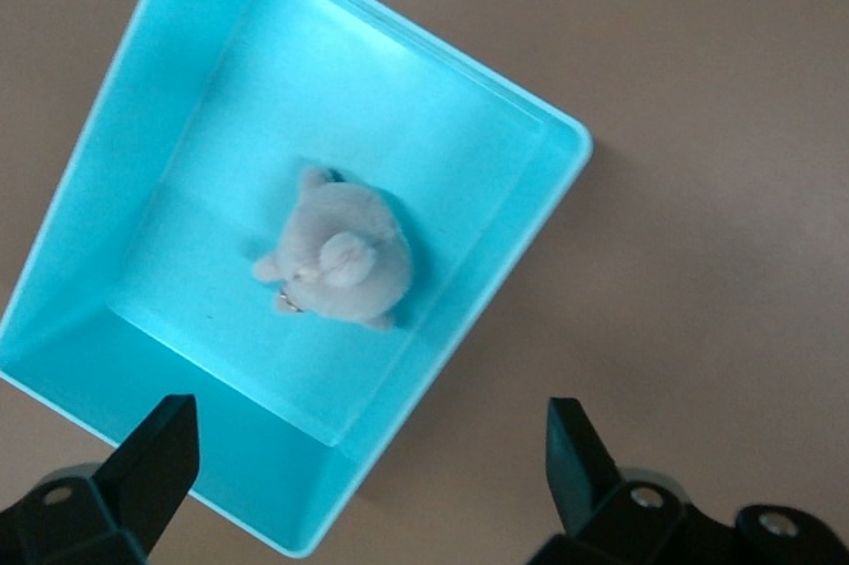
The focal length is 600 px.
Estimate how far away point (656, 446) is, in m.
0.435
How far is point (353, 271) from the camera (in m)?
0.347
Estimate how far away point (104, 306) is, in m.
0.466
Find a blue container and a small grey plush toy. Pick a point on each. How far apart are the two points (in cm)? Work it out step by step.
Blue container: pixel (256, 71), depth ≈ 41.2 cm
Small grey plush toy: pixel (340, 261), depth ≈ 34.7 cm
Offset in the image plane ≈ 14.2 cm
Depth offset = 41.2 - 34.7 = 6.5 cm
Distance = √(offset in the image plane² + depth offset²) = √(14.2² + 6.5²) = 15.6 cm
